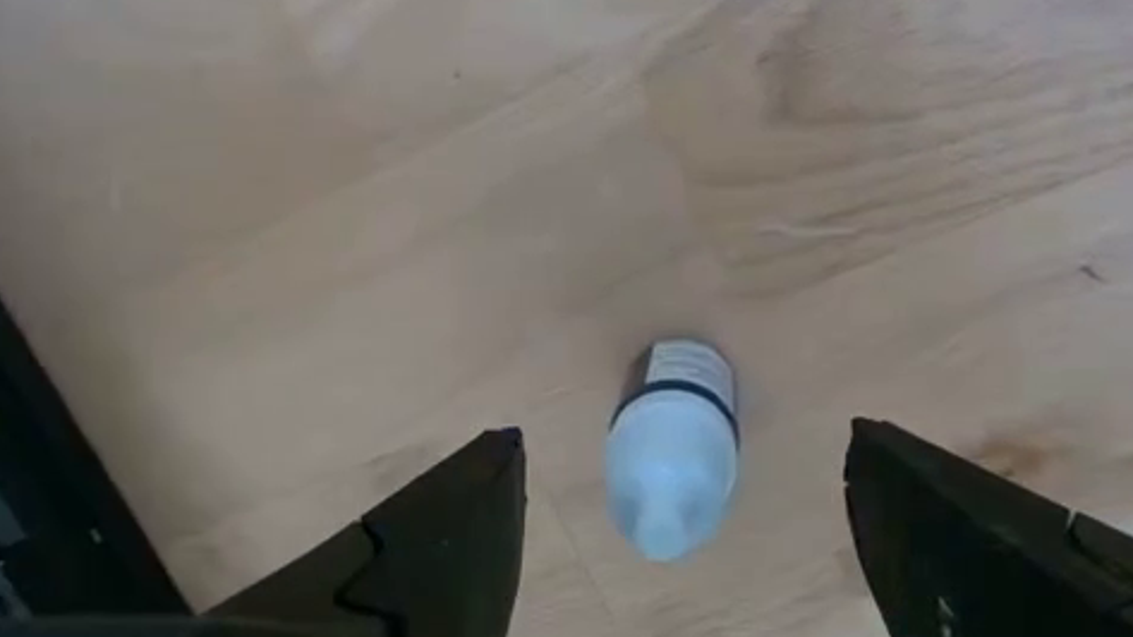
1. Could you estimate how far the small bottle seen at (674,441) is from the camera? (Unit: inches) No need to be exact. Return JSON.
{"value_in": 4}
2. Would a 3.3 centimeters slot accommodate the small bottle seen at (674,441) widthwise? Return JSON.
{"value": true}
